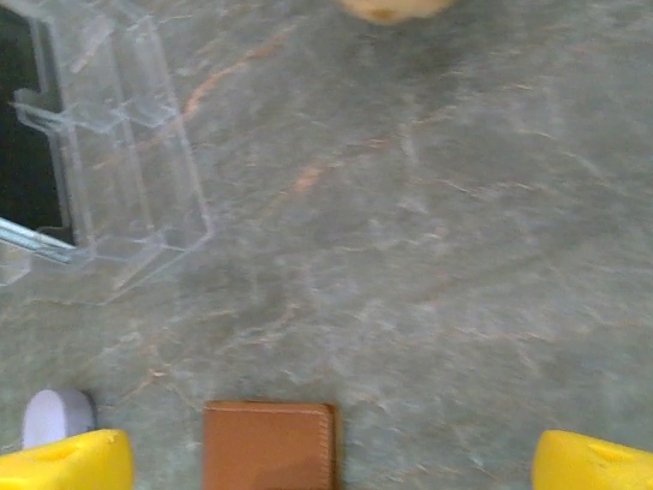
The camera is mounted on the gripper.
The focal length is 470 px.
Find any card holder and give the pixel.
Answer:
(x=269, y=485)
